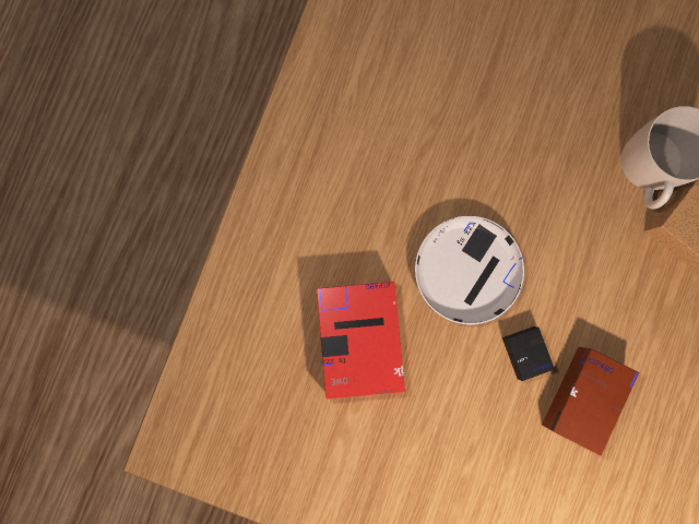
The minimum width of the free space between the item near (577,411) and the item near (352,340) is 0.181 meters.
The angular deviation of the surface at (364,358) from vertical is 90°.
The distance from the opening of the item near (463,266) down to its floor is 0.019 meters.
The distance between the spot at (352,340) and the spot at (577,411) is 0.281 meters.
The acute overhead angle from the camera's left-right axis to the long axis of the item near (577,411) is 63°.
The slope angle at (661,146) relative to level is 0°.
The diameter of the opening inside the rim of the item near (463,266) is 0.133 meters.
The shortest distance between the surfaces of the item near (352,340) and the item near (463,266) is 0.028 meters.
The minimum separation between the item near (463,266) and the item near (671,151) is 0.165 meters.
